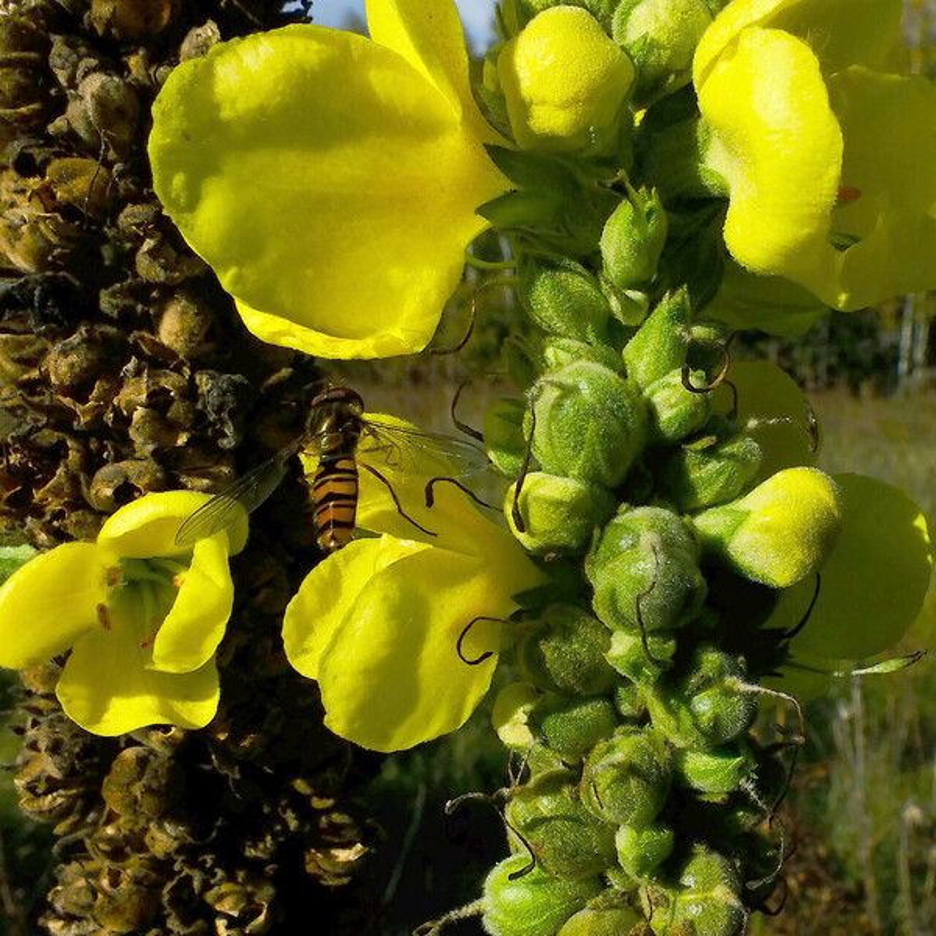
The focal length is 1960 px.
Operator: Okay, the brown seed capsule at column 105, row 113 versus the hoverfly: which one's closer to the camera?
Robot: Should be the hoverfly.
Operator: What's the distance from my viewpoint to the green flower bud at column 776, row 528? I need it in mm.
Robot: Maybe 105 mm.
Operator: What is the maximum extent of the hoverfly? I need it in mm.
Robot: It's 19 mm long.
